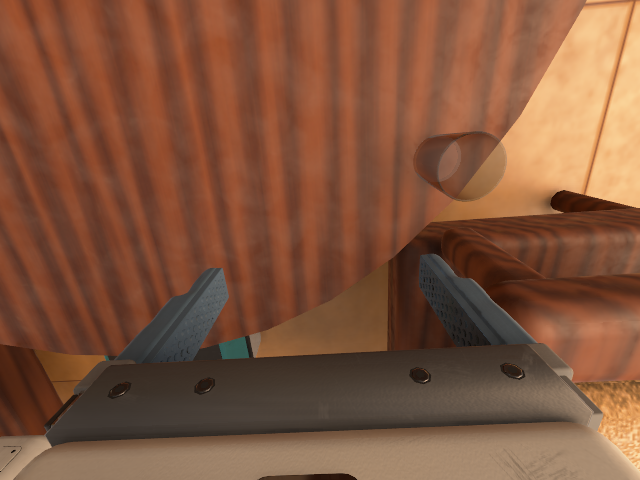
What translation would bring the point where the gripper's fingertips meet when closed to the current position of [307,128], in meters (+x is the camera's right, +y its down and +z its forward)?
(-0.017, -0.170, 0.215)

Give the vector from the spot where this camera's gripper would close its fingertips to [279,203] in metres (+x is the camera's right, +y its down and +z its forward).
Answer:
(-0.060, -0.074, 0.253)

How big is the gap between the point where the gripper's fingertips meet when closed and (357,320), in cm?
100.4

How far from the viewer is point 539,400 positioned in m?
0.057

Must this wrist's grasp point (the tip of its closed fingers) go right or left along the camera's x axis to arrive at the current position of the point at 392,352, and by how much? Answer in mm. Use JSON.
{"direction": "right", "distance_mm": 18}

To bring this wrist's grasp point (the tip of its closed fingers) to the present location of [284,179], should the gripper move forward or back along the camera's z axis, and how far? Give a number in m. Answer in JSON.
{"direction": "forward", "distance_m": 0.240}

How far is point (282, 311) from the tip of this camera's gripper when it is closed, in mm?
342

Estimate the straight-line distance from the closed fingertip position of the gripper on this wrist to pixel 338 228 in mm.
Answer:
269

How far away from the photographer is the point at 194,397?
6.4 centimetres

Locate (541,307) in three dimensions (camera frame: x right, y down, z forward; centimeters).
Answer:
(20.2, 6.1, 25.8)

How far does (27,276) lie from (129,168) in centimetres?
27.3

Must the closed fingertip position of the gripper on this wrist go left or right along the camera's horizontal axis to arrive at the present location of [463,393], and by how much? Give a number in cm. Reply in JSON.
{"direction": "right", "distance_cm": 3.0}

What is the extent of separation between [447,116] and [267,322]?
417 millimetres

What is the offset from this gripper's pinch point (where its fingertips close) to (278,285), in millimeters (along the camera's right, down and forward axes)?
(-69, 54, 302)

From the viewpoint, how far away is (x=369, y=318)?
1.107 metres

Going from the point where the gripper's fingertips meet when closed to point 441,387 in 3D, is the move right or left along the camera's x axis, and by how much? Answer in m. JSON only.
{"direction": "right", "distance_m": 0.026}

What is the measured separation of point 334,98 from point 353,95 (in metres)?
0.025

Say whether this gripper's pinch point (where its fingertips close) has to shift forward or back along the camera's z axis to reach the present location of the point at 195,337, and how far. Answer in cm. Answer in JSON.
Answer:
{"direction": "back", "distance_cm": 3.8}

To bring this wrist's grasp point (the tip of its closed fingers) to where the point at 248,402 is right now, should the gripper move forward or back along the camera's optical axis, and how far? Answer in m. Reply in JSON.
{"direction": "back", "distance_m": 0.101}

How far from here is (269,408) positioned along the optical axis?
0.197ft
